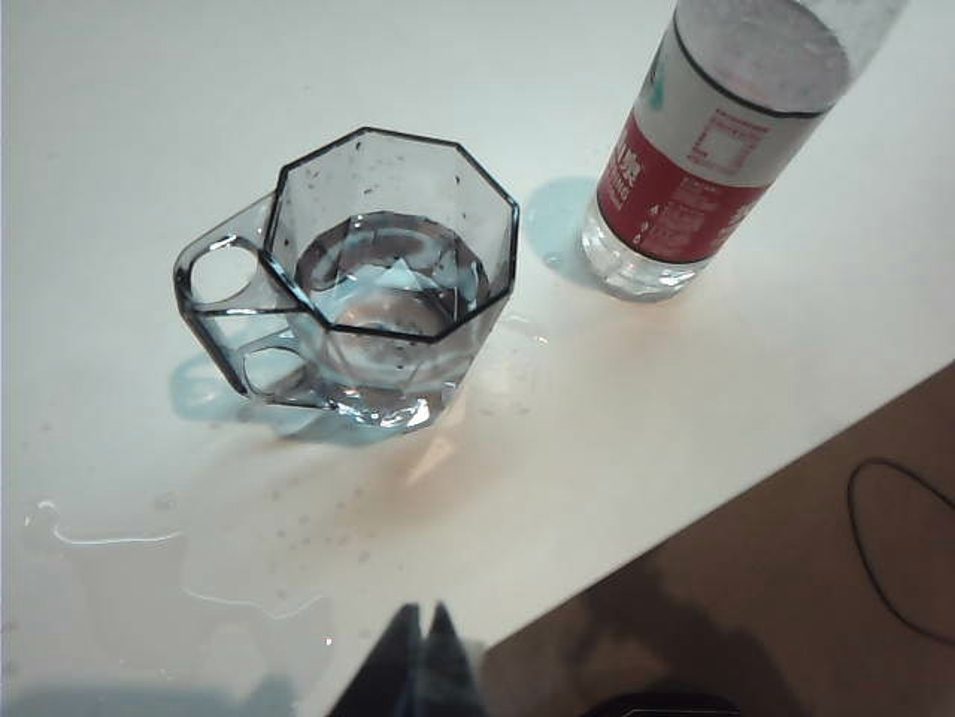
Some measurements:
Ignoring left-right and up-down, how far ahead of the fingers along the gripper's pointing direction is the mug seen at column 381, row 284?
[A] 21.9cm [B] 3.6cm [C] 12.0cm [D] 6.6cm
[A]
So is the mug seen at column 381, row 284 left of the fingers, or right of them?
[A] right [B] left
[B]
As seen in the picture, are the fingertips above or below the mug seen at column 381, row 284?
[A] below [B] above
[A]
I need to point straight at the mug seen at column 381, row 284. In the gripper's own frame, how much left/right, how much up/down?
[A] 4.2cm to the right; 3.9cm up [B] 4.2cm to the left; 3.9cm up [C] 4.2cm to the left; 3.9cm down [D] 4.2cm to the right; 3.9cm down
[C]
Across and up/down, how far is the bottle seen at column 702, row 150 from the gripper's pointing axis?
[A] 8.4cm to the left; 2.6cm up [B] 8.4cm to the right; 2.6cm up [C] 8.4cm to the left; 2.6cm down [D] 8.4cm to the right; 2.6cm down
[B]
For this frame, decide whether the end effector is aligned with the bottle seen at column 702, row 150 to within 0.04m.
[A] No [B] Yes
[A]
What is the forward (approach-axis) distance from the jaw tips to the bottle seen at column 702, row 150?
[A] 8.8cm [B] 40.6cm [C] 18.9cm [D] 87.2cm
[C]
